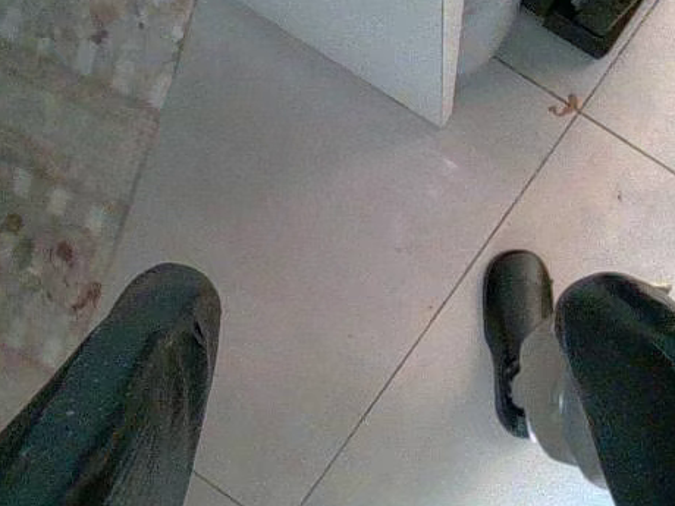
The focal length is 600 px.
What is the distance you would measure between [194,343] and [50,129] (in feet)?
2.370

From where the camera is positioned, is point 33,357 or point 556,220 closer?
point 556,220

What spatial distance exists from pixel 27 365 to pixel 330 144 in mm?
470

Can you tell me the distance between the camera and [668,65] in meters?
0.584

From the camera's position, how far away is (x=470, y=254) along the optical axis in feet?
2.070

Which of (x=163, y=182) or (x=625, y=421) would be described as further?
(x=163, y=182)

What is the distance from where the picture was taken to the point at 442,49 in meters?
0.324

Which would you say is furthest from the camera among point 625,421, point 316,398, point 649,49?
point 316,398

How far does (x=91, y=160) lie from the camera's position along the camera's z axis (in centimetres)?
70.9

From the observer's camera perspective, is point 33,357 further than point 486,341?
Yes

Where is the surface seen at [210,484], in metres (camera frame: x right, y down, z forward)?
(-0.152, 0.278, 0.709)

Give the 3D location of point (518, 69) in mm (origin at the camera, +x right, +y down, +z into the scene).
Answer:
(185, -186, 608)

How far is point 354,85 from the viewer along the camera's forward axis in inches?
25.08

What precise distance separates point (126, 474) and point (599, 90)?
0.633 metres

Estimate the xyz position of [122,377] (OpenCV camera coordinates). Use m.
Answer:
(-0.024, 0.014, 0.068)

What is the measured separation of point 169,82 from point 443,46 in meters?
0.447

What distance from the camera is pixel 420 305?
0.645m

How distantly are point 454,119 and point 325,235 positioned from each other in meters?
0.184

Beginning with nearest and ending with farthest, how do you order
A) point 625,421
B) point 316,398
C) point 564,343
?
point 625,421
point 564,343
point 316,398

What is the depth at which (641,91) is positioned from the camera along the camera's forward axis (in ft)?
1.935

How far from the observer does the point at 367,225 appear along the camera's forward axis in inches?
25.50

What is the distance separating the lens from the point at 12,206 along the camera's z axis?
2.404 feet

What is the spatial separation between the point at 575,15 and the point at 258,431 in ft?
1.789
